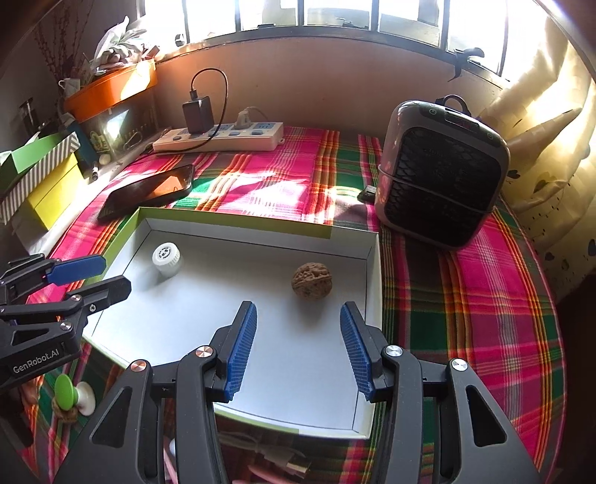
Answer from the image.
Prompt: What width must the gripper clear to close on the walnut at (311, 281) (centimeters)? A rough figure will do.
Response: Close to 3 cm.

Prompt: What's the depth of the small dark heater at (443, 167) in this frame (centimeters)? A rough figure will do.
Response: I'd estimate 15 cm.

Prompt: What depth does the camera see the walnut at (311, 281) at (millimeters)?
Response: Roughly 160 mm from the viewpoint.

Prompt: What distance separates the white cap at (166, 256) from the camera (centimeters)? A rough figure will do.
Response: Close to 18 cm.

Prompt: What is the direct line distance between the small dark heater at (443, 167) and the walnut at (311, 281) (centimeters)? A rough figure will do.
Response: It comes to 14 cm.

